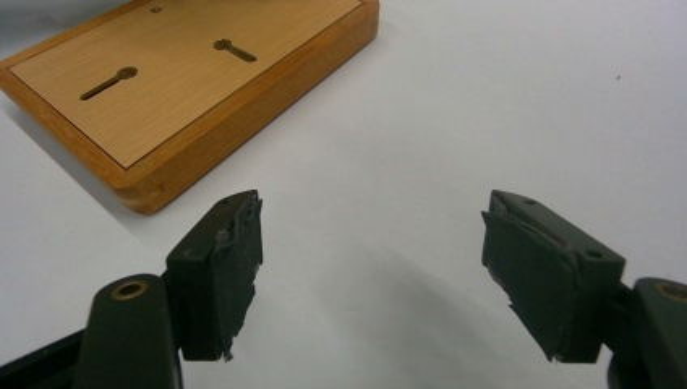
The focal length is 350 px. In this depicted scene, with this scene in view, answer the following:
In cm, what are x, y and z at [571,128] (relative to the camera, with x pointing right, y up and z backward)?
(11.5, 3.3, -17.6)

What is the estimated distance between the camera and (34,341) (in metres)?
0.121

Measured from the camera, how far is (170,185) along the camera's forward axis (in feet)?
0.481

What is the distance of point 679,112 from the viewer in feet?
0.598

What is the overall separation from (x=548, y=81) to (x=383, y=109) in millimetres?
96

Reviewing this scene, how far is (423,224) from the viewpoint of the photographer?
14.6cm

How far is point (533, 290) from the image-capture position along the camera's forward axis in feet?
0.249

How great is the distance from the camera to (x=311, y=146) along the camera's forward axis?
170 mm

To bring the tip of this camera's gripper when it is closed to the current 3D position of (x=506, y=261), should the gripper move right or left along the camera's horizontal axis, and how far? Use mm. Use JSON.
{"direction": "right", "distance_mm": 31}

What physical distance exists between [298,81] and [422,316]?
0.409 ft

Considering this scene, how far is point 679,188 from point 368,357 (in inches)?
6.17

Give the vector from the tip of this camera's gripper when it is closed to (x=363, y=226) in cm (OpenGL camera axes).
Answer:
(0.0, -0.7, -3.3)

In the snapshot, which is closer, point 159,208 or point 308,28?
point 159,208

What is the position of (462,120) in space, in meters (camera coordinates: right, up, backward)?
(0.061, 0.037, -0.179)

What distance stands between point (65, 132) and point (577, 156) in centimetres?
22.8

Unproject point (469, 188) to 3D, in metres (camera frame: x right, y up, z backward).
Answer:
(0.056, 0.002, -0.155)

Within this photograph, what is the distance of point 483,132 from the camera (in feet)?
0.573

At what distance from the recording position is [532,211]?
82mm

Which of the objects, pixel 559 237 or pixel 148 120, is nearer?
pixel 559 237

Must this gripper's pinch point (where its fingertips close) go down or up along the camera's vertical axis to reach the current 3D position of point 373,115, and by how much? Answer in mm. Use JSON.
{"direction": "up", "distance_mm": 47}

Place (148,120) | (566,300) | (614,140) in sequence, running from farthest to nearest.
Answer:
(614,140) → (148,120) → (566,300)

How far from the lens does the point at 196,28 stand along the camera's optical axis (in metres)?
0.189

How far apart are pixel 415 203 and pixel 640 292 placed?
94mm

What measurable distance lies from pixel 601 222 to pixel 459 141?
68 mm

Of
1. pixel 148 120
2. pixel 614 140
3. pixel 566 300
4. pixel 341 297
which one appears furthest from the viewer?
pixel 614 140

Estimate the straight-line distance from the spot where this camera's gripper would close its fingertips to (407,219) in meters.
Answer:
0.039

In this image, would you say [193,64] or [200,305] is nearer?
[200,305]
